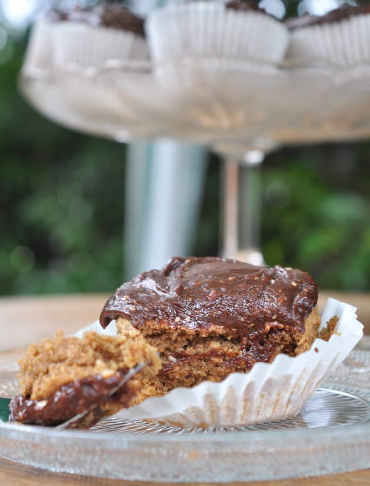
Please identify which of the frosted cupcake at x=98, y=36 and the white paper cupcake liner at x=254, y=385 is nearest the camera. The white paper cupcake liner
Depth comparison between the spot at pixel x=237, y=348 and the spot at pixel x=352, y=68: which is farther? The spot at pixel x=352, y=68
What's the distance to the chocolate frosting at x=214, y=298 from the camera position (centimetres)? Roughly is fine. About 31cm
